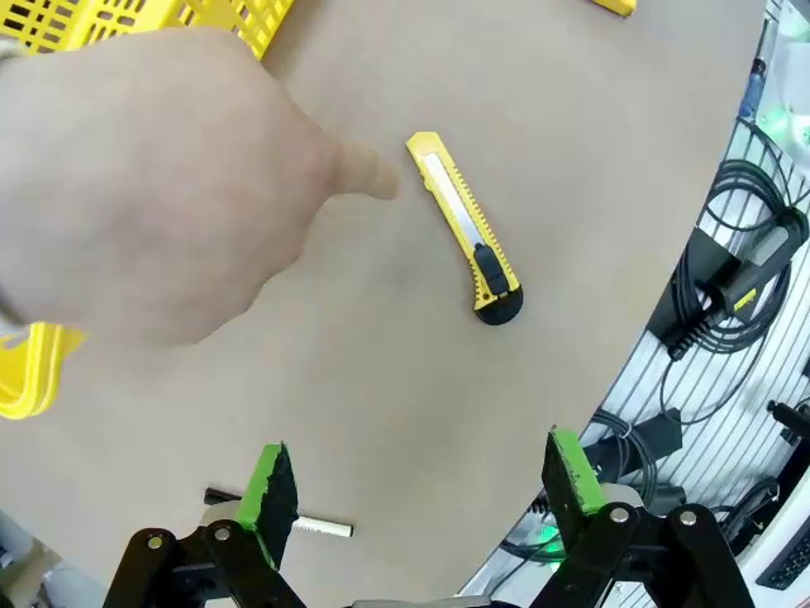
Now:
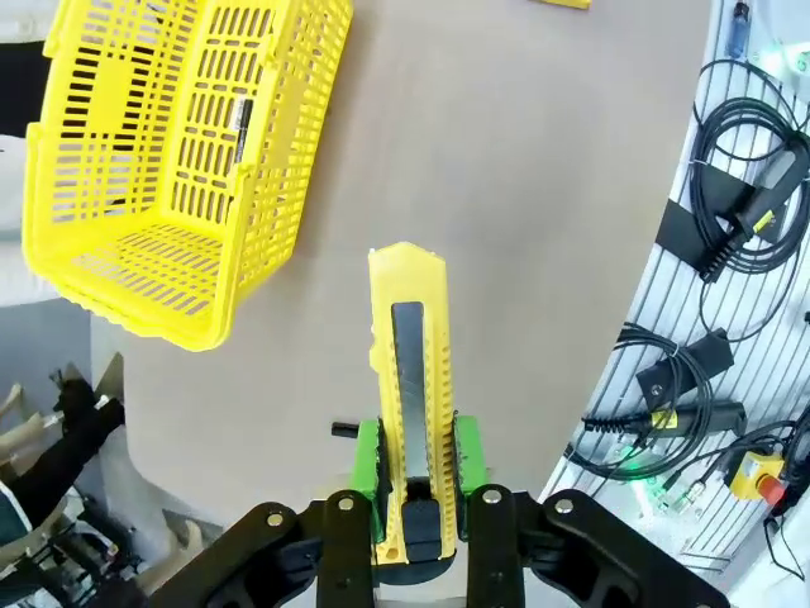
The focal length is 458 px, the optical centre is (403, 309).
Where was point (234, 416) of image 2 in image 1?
[85, 457]
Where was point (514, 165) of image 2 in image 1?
[499, 190]
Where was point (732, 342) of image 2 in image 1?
[683, 424]
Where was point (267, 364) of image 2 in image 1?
[127, 402]
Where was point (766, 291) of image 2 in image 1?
[726, 373]
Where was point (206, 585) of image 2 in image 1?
on the gripper
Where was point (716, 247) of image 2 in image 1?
[690, 321]
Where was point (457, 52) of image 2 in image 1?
[453, 26]
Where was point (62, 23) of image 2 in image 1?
out of view
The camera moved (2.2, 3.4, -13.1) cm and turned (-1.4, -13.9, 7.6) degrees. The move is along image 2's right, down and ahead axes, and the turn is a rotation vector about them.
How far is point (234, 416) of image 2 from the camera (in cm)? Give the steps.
Match in image 1: (85, 457)
Lens distortion: too large to triangulate
Estimated depth ≈ 56.2 cm
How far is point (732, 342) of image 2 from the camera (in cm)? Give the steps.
Match in image 1: (683, 424)
Lens distortion: too large to triangulate
Estimated depth ≈ 54.2 cm
